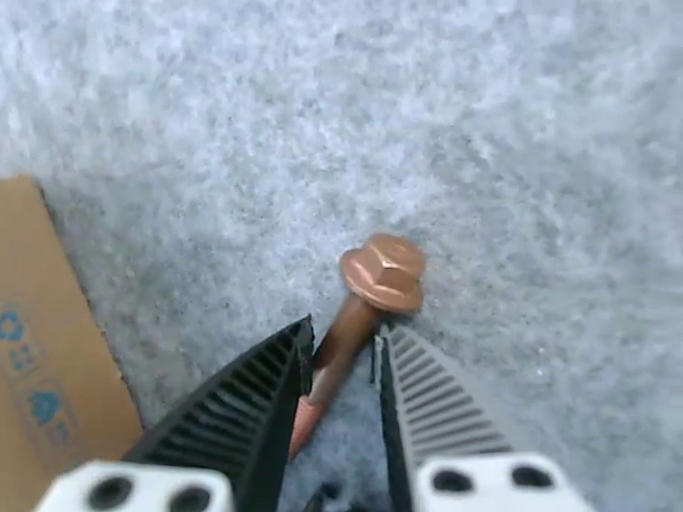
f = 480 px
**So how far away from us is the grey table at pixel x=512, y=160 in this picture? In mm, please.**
About 104 mm from the camera.

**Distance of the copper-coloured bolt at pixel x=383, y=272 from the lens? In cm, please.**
The camera is 10.5 cm from the copper-coloured bolt at pixel x=383, y=272.

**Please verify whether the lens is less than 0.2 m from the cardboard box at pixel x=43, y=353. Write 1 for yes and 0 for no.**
1

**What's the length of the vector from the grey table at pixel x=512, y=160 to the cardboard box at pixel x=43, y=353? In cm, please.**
Close to 13.0 cm.

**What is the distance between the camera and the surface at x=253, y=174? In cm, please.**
Around 12.2 cm.

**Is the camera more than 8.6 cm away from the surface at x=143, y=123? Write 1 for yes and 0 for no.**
1

